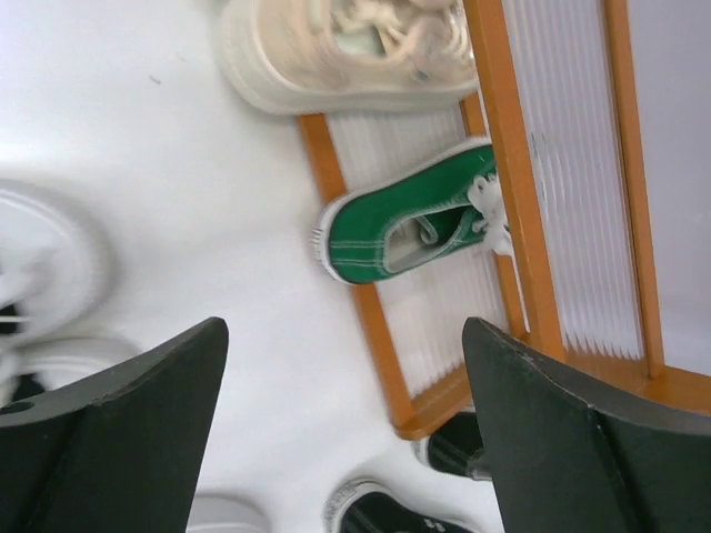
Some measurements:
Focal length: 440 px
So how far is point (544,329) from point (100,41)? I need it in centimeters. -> 32 cm.
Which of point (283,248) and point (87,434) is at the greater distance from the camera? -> Point (283,248).
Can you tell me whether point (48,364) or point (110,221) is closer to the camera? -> Point (48,364).
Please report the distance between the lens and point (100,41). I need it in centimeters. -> 26 cm.
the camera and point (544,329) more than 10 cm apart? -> Yes.
